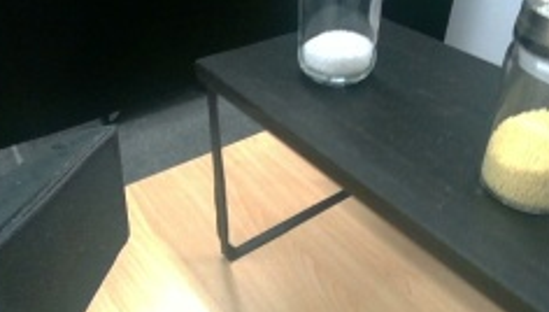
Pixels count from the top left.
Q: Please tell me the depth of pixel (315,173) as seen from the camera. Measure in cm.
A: roughly 71.2 cm
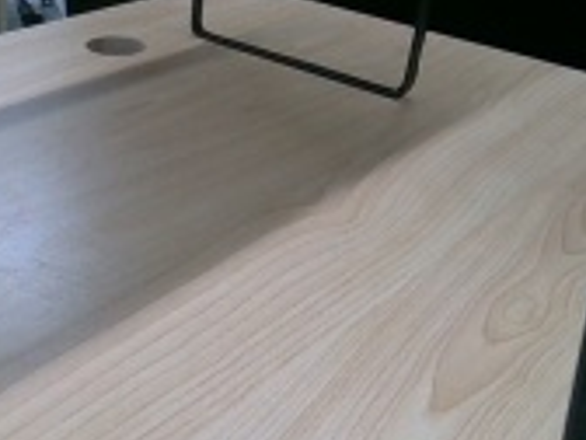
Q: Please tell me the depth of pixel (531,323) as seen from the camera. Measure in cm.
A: roughly 41.8 cm
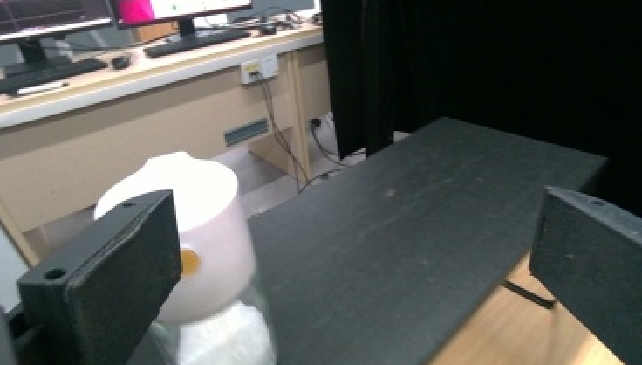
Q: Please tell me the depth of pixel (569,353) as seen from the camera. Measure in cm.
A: roughly 47.8 cm
